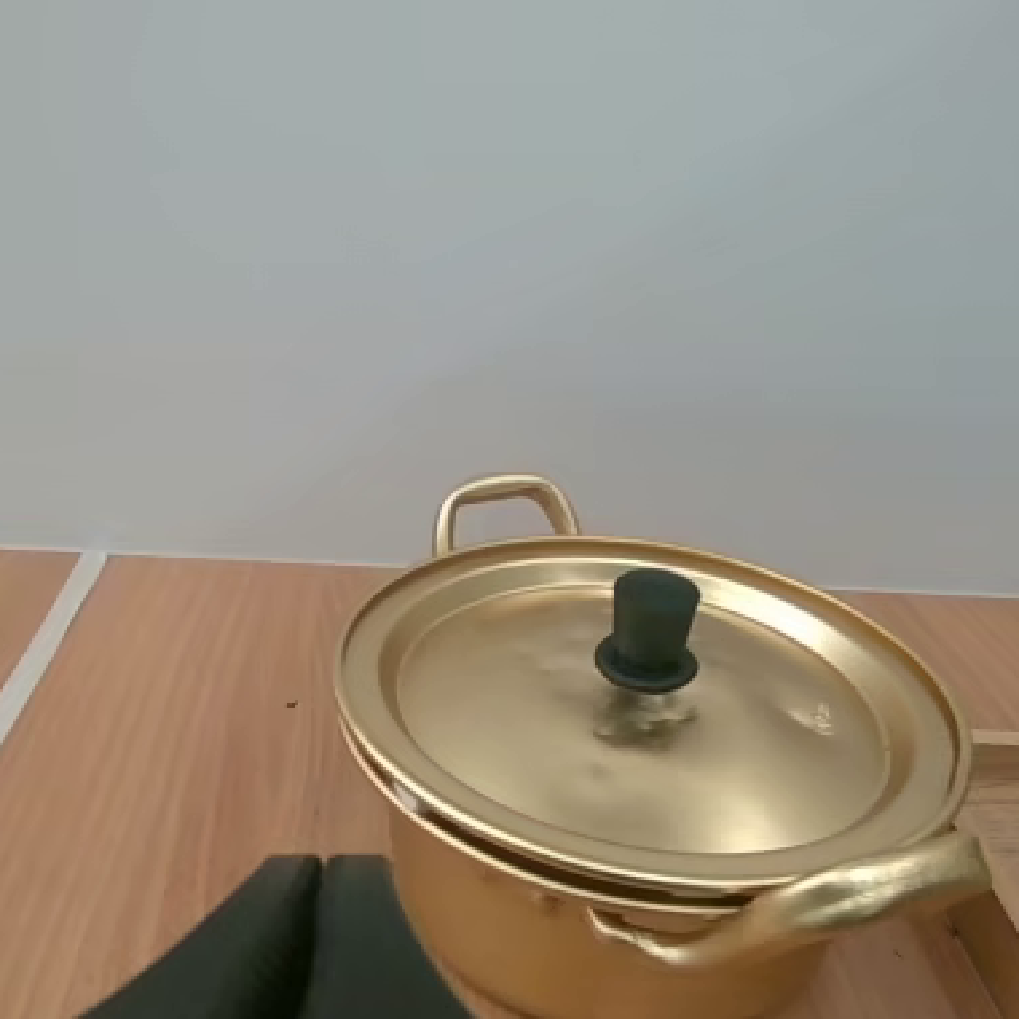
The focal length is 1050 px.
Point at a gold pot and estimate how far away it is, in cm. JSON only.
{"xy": [647, 899], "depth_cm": 22.1}
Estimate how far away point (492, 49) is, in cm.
38.6
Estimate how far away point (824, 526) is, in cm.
49.0
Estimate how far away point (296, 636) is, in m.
0.442
